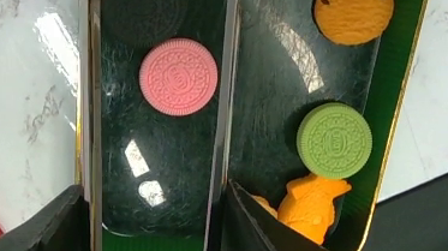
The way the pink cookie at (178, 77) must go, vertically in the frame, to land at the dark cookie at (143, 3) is up.
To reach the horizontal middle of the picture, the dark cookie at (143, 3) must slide right.
